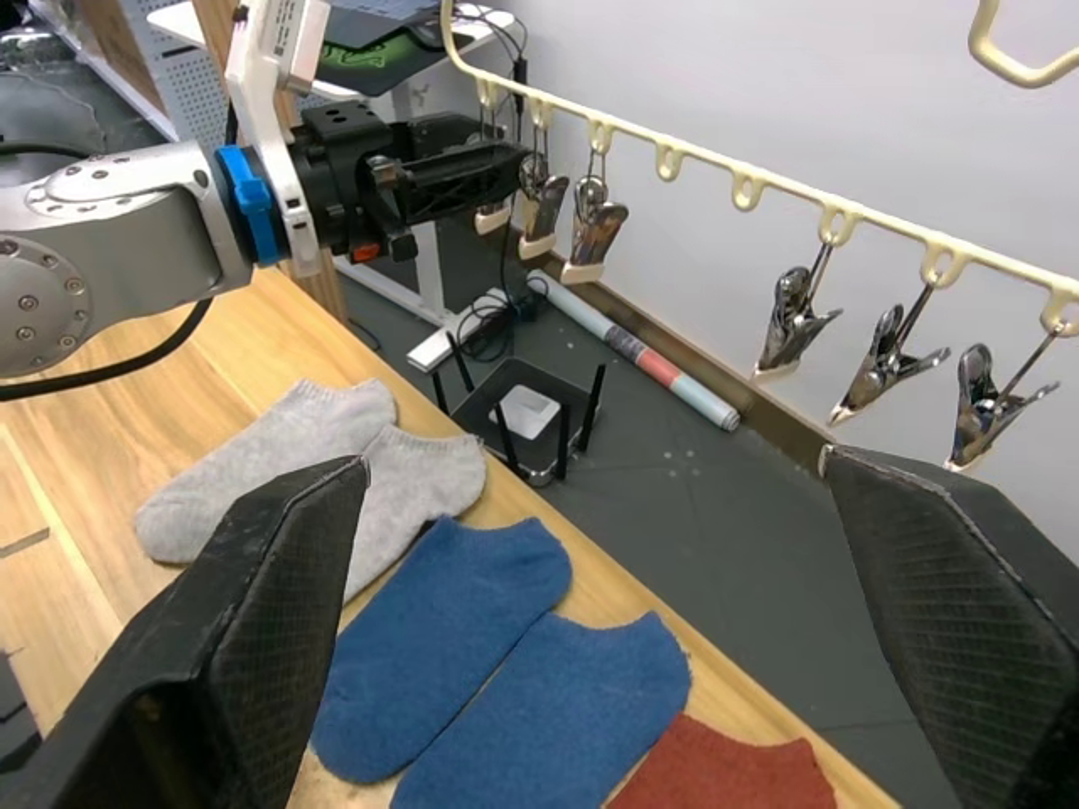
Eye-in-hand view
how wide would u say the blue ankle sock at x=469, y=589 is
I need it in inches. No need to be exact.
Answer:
about 3 in
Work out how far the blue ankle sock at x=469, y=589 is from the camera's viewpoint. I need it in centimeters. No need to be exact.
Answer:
about 37 cm
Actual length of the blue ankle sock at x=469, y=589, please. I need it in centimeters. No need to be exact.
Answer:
about 17 cm
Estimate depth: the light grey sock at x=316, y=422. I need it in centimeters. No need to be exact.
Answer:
about 45 cm
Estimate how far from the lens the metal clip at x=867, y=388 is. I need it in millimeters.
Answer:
about 257 mm
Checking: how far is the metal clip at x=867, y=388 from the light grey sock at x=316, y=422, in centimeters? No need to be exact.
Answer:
about 34 cm
